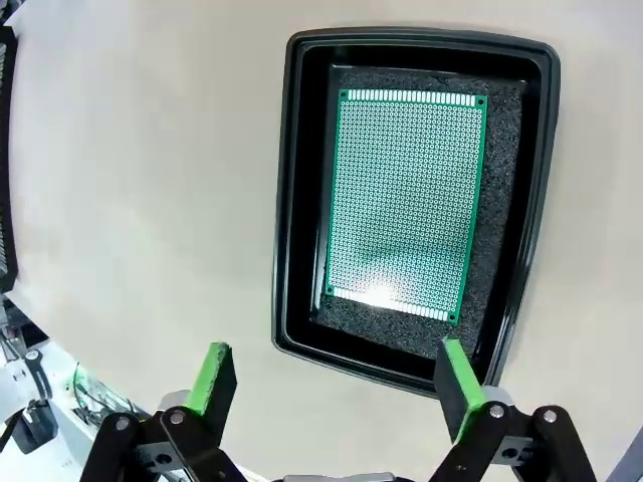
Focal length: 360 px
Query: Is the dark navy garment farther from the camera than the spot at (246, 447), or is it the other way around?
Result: I don't see the dark navy garment anywhere in the frame.
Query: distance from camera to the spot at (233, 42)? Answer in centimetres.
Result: About 22.3 centimeters from the camera.
